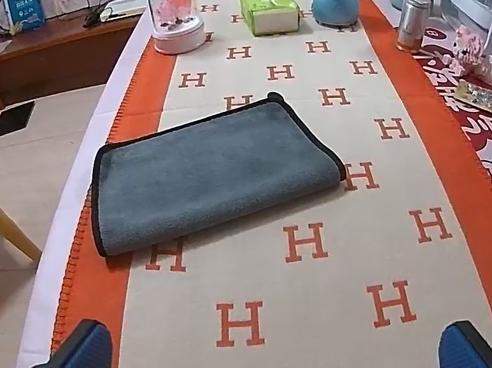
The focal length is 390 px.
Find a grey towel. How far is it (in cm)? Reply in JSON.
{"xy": [229, 165], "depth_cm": 47.0}
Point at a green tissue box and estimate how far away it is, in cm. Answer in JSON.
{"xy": [268, 10], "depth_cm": 68.8}
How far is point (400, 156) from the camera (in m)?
0.496
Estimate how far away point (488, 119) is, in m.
0.553
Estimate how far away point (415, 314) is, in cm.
35.6
